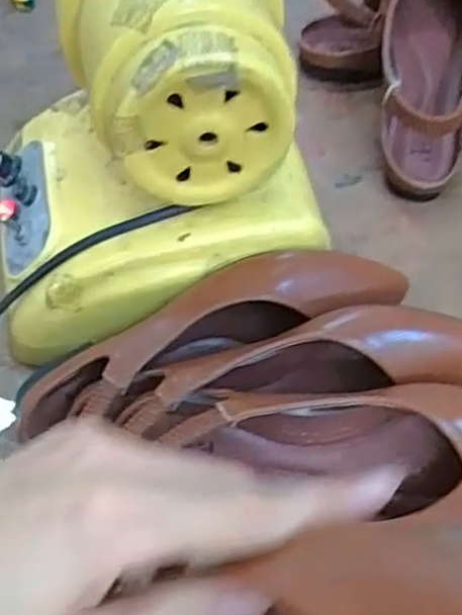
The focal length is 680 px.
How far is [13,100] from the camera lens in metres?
0.584

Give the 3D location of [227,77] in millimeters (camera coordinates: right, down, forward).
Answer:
(-1, -102, 312)

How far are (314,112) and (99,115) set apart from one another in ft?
0.931

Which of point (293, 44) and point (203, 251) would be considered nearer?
point (203, 251)

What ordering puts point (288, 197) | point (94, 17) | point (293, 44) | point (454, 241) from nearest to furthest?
point (94, 17) → point (288, 197) → point (454, 241) → point (293, 44)

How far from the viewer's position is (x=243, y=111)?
338mm

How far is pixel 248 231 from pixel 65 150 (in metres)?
0.143

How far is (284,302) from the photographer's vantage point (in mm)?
376

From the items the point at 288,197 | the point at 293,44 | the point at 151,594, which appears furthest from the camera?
the point at 293,44

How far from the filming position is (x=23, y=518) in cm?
18.3

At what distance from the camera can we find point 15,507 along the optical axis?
18.7cm

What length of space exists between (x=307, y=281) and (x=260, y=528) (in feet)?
0.726

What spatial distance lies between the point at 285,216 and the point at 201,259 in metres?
0.056

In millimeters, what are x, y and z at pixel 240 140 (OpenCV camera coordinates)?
(5, -85, 352)

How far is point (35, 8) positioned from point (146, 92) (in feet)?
1.408

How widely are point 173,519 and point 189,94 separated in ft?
0.695

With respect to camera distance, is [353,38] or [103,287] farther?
[353,38]

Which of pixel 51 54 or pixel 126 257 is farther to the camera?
pixel 51 54

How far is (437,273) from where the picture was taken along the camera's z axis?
0.465 metres

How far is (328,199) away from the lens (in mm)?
525

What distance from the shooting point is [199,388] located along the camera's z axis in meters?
0.343

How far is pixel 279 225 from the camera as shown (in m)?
0.401

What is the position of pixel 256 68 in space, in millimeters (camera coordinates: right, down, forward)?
(12, -109, 321)
